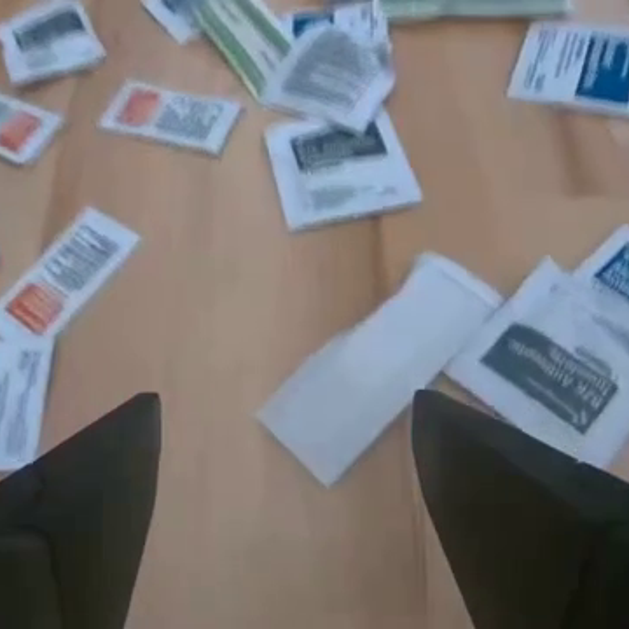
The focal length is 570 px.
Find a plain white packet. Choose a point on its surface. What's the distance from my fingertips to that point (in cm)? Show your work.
Where the fingertips would meet: pixel (292, 413), depth ≈ 10.9 cm
Plain white packet: pixel (378, 366), depth ≈ 18.6 cm
Forward = object depth - fingertip depth = 18.6 - 10.9 = 7.7 cm
Right of the fingertips ≈ 3.6 cm
Down from the fingertips ≈ -0.2 cm
Distance = sqrt(forward^2 + right^2 + down^2) = sqrt(7.7^2 + 3.6^2 + (-0.2)^2) = 8.5 cm
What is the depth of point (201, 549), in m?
0.171
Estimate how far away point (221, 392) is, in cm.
19.3
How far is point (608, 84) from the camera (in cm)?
22.9
